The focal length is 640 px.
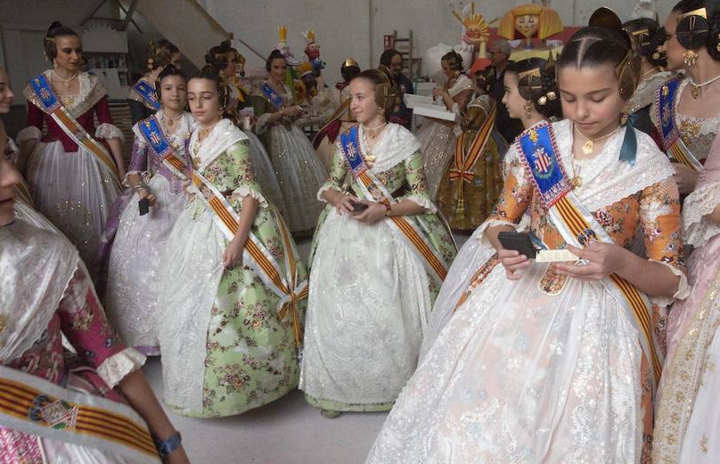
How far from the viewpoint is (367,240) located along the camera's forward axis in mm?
2595

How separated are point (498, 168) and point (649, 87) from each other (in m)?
2.87

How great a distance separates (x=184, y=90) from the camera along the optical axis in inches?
118

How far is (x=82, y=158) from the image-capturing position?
3.36 m

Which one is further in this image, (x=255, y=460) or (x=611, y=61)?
(x=255, y=460)

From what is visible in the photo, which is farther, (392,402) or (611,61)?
(392,402)

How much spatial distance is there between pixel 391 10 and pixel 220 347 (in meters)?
6.56

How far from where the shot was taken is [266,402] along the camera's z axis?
2.67 metres

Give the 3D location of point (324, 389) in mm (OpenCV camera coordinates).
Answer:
(-143, 656, 2654)

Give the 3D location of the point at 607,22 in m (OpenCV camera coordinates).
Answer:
(1.22, -1.03, 3.10)

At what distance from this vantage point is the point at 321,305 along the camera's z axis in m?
2.62

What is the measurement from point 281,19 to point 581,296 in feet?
27.0

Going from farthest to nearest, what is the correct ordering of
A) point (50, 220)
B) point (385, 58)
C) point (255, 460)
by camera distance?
point (385, 58) → point (50, 220) → point (255, 460)

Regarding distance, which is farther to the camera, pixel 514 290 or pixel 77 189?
pixel 77 189

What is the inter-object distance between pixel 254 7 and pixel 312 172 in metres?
4.56

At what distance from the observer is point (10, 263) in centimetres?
108

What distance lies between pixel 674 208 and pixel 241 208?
170cm

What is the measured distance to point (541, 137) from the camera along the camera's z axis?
4.95 ft

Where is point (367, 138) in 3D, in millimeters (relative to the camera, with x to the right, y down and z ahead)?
(35, -388, 2670)

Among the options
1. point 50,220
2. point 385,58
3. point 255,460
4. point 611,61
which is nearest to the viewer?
point 611,61

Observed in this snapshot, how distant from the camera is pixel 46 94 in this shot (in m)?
3.23

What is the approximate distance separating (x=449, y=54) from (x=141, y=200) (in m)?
3.42

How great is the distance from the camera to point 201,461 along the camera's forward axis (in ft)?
7.93
